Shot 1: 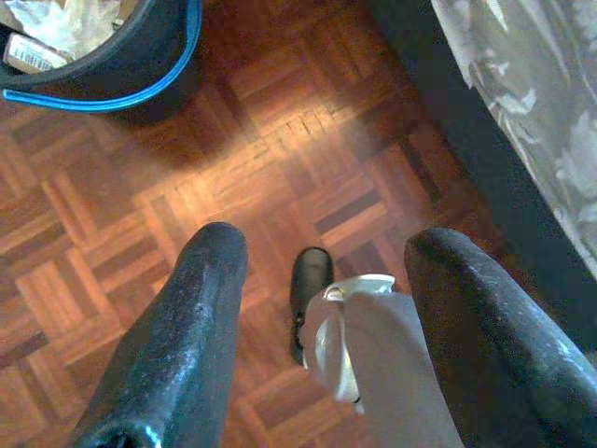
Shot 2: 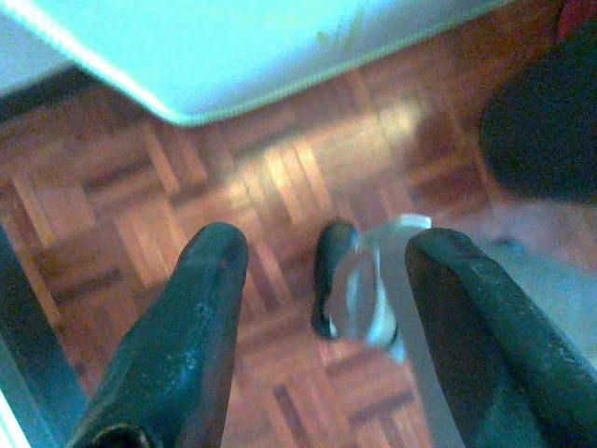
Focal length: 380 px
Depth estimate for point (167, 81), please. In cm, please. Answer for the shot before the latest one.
43.8
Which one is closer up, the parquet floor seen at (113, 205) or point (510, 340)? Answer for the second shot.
point (510, 340)
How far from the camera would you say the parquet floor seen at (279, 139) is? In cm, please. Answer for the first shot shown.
65.0
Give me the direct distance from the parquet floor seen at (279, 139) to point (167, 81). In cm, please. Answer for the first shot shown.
24.4
